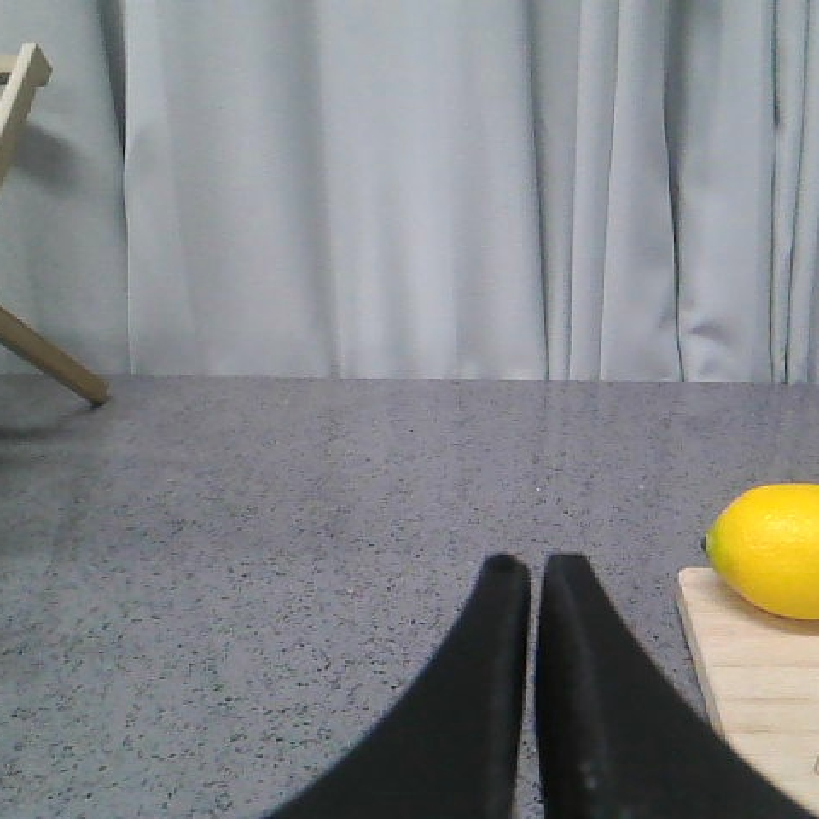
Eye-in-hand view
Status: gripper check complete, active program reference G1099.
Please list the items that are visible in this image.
A lemon, a pale wooden board, part of a wooden frame, a speckled grey surface, a light curtain and two dark gripper fingers are visible.
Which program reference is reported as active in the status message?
The active program reference is G1099.
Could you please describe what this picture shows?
The picture shows a robot gripper's view over a speckled grey surface, with a yellow fruit on a wooden board at the right, part of a wooden structure at the left and a pale curtain behind.
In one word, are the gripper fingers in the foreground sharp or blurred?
Blurred
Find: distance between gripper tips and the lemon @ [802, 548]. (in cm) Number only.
31.2
